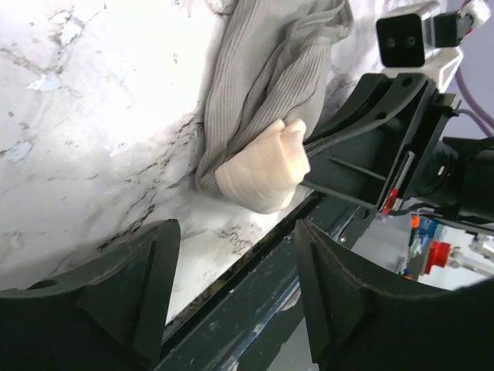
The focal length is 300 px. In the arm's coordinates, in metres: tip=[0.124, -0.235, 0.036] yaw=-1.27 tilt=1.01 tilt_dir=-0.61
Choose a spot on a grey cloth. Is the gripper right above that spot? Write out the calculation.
Grey cloth: pixel (273, 65)
Spot straight below the gripper: (196, 213)
Error right in the image ≈ 0.058 m
Error up in the image ≈ 0.077 m
Image right, in the arm's axes = (cos(yaw), sin(yaw)) = (cos(-1.27), sin(-1.27)) = (0.296, -0.955)
Image up, in the arm's axes = (-sin(yaw), cos(yaw)) = (0.955, 0.296)
Move = error right · image right + error up · image up = 0.058 · (0.296, -0.955) + 0.077 · (0.955, 0.296) = (0.091, -0.033) m
Target = tip + move = (0.124, -0.235) + (0.091, -0.033) = (0.215, -0.268) m
Length of the move = √(0.091² + (-0.033)²) = 0.097 m
Lined up (within 0.02 m)? 0.097 ≥ 0.02, so no
